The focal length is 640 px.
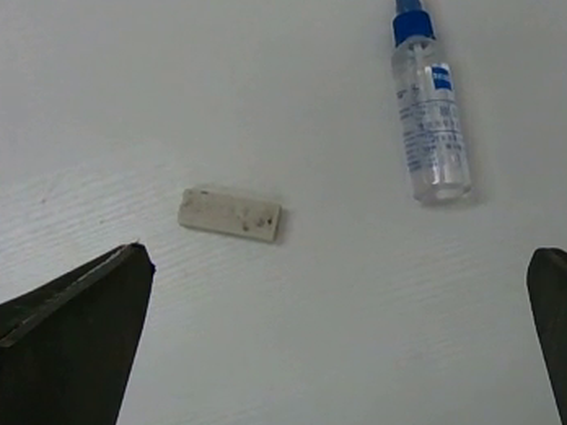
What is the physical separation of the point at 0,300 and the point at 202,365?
116 mm

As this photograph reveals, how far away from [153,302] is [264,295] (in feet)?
0.194

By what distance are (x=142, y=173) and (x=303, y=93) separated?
10.2 centimetres

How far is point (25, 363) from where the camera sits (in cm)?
9.8

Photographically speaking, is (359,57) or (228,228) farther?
(359,57)

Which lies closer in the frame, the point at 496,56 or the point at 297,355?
the point at 297,355

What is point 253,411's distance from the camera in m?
0.334

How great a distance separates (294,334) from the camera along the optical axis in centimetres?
34.0

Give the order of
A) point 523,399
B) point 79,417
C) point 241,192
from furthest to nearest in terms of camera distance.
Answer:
1. point 241,192
2. point 523,399
3. point 79,417

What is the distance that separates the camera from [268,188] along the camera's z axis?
1.176 ft

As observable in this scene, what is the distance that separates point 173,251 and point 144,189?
40 millimetres

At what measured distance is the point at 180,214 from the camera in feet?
1.163

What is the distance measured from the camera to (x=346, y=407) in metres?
0.330

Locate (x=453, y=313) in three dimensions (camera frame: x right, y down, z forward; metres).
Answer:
(0.089, 0.053, 0.334)

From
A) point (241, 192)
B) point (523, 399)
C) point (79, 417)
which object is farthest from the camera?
point (241, 192)

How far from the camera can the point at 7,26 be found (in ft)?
1.303

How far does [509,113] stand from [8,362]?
0.319 metres

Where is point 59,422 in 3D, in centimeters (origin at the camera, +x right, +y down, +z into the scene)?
(-3.6, 3.4, 11.0)

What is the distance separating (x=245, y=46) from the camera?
14.90 inches

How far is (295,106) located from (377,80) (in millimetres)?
50

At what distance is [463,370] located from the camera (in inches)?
12.90

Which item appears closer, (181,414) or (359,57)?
(181,414)

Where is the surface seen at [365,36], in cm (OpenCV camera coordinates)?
(4.9, -10.4, 37.2)
